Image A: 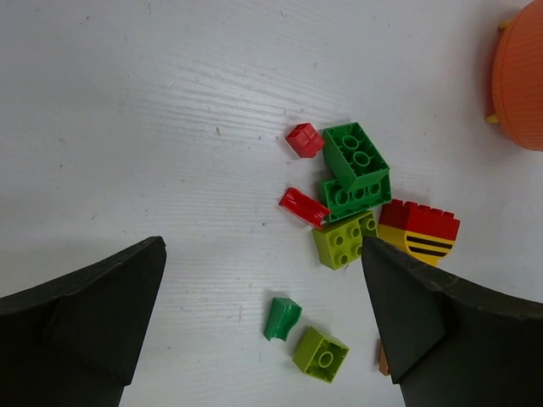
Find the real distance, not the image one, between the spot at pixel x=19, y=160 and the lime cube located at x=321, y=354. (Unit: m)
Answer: 0.238 m
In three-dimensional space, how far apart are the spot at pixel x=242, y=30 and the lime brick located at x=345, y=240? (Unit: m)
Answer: 0.164 m
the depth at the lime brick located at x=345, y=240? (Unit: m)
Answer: 0.251 m
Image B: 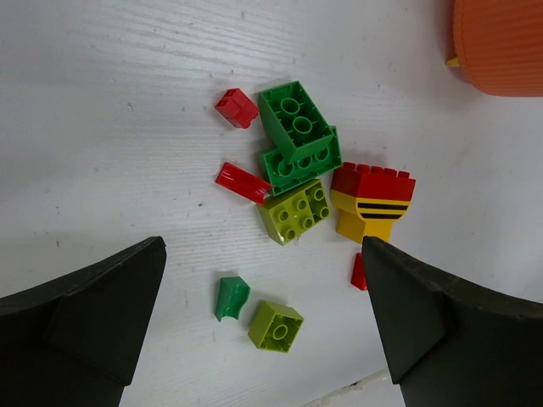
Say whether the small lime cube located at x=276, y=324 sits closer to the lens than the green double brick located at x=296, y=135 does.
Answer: No
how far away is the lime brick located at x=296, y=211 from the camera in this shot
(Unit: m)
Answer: 0.240 m
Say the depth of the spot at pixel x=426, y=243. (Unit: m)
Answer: 0.362 m
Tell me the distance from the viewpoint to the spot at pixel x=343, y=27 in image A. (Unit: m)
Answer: 0.250 m
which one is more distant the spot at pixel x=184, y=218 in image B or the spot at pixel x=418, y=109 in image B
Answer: The spot at pixel x=418, y=109 in image B
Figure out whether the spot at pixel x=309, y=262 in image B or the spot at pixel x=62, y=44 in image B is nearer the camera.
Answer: The spot at pixel x=62, y=44 in image B
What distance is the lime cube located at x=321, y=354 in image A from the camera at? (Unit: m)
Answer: 0.259 m
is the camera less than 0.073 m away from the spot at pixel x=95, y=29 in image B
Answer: No
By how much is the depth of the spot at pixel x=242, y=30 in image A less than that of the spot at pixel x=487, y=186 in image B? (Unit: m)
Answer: 0.175 m
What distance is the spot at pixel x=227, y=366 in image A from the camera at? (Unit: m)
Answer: 0.249 m
